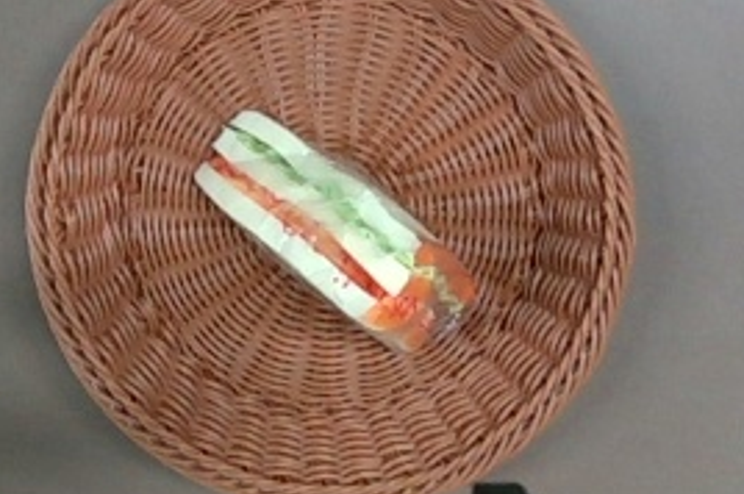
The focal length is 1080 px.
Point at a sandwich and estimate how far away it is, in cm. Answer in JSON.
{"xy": [340, 231], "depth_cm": 47.0}
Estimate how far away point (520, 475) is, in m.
0.587
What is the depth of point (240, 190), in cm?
51.5
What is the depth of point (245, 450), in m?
0.550
